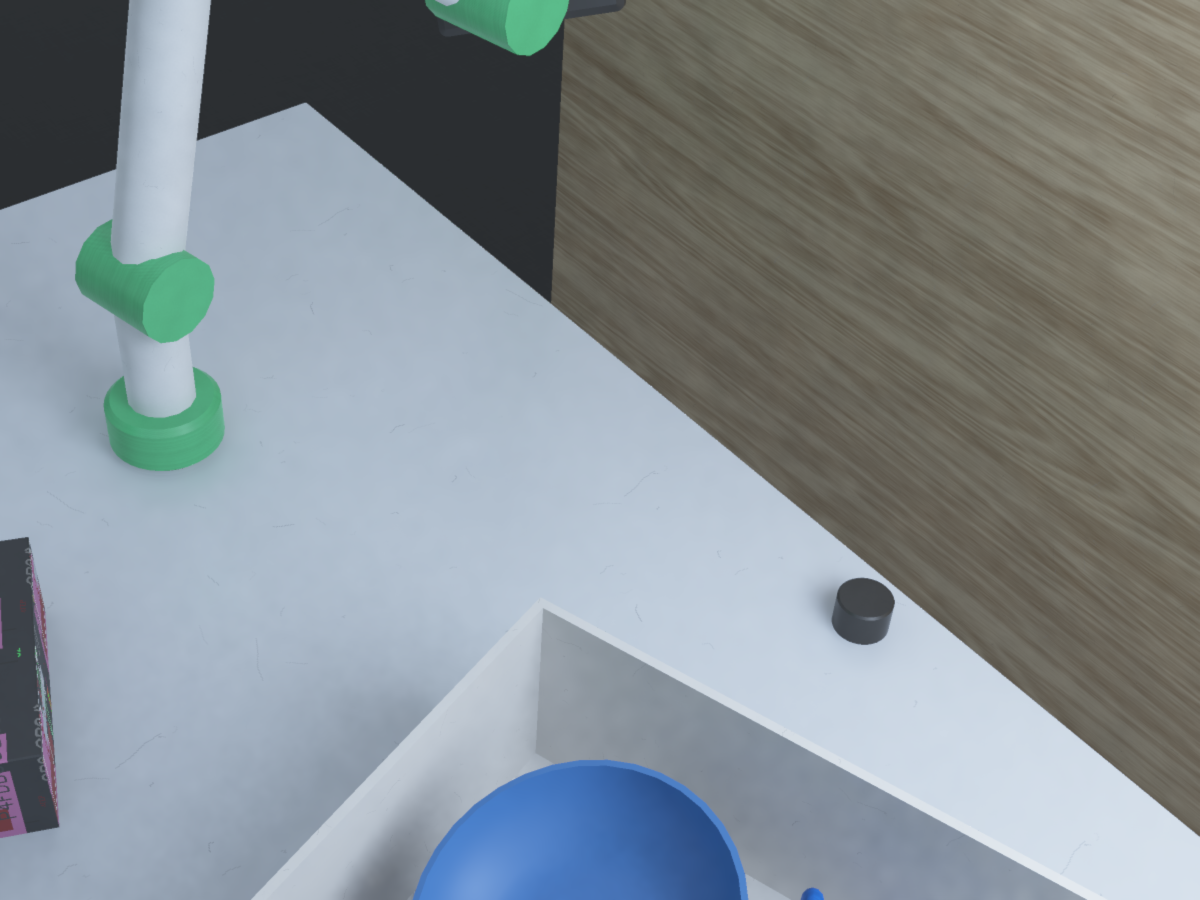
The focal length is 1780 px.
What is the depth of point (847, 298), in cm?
144.0
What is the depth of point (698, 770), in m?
0.89
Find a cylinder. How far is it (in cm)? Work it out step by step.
Pixel: (863, 611)
Endpoints: (854, 643), (870, 579)
Apparent span = √((870 - 854)² + (643 - 579)²) = 66 px
True span ≈ 3.9 cm
Depth = focal length · true span / apparent span = 1780 · 3.9 / 66 = 105.2 cm
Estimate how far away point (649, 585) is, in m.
1.07
